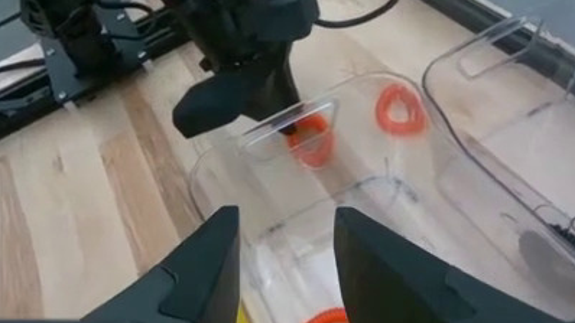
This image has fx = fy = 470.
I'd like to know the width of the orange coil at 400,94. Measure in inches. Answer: 1.6 in
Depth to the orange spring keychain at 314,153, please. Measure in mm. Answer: 433 mm
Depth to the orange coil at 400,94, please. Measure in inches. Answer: 17.7 in
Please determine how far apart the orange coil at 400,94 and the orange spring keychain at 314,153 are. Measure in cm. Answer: 10.4 cm
